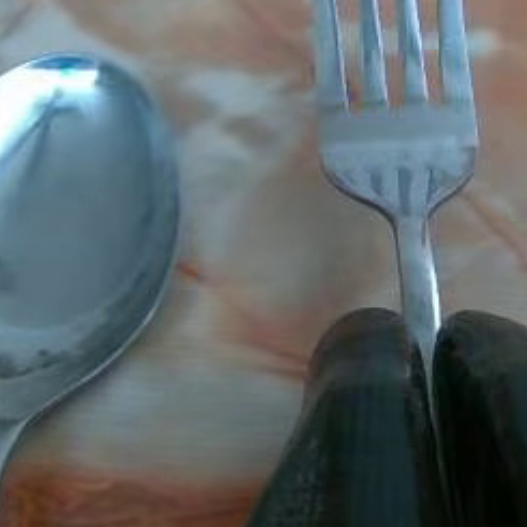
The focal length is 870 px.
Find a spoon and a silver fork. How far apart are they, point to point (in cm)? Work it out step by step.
Spoon: pixel (46, 220), depth ≈ 13.1 cm
Silver fork: pixel (401, 155), depth ≈ 14.1 cm
Gap in the image plane ≈ 5.5 cm
Depth gap = 14.1 − 13.1 = 1.0 cm
Distance = √(gap in the image plane² + depth gap²) = √(5.5² + 1.0²) = 5.6 cm
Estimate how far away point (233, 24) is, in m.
0.18
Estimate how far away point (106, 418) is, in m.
0.13
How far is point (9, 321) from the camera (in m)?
0.12
